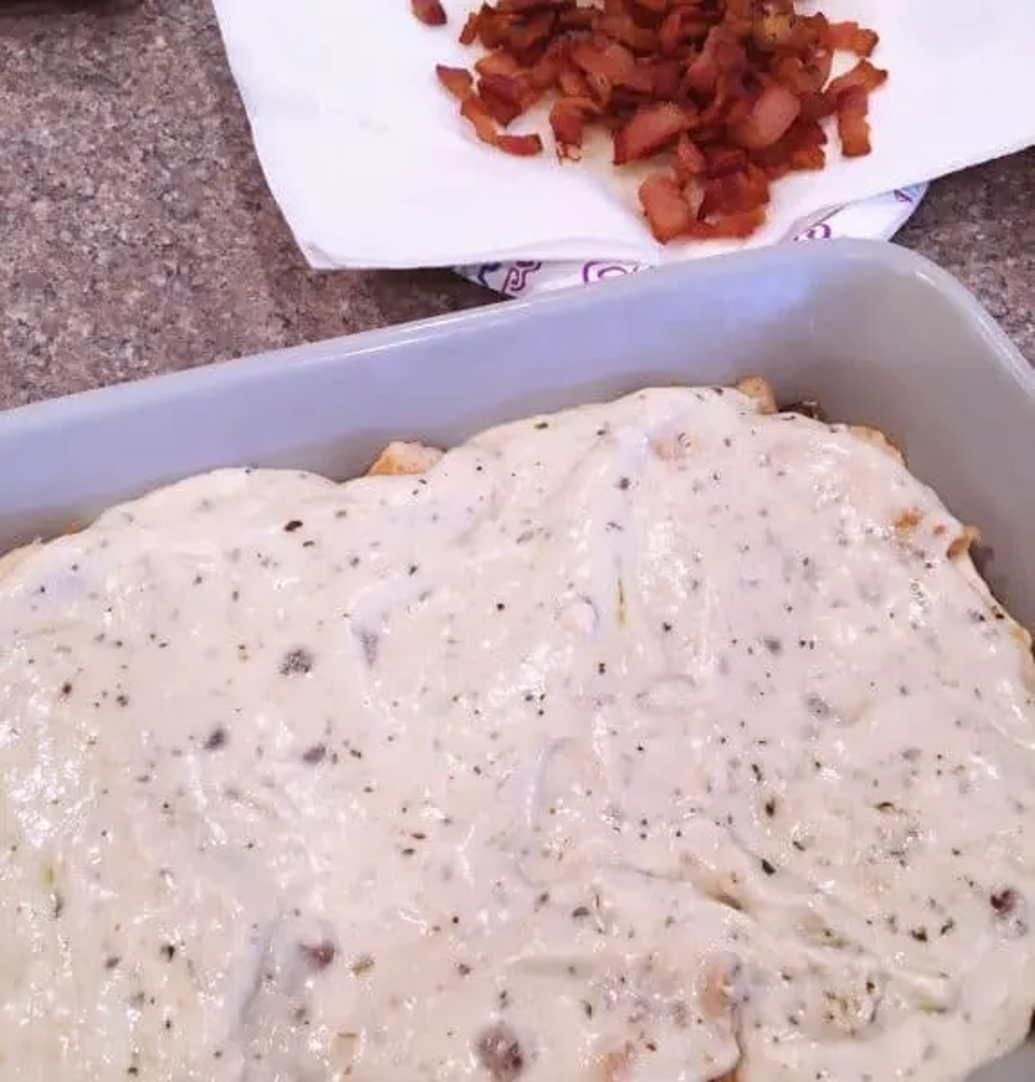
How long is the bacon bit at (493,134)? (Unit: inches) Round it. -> 1 in
